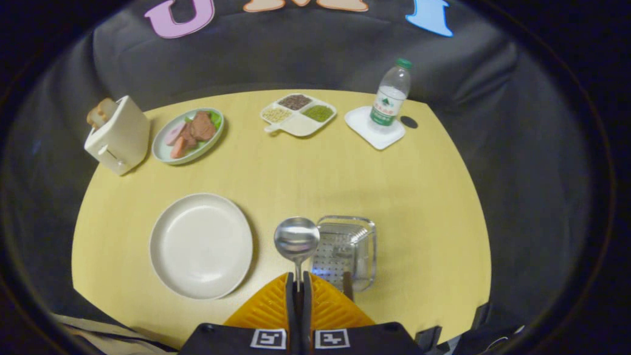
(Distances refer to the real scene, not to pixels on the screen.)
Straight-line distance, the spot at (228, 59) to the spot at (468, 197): 81 centimeters.
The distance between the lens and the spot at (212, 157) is 41 centimeters.
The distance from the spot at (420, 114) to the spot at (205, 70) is 71 centimeters.
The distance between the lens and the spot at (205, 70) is 51 centimeters.
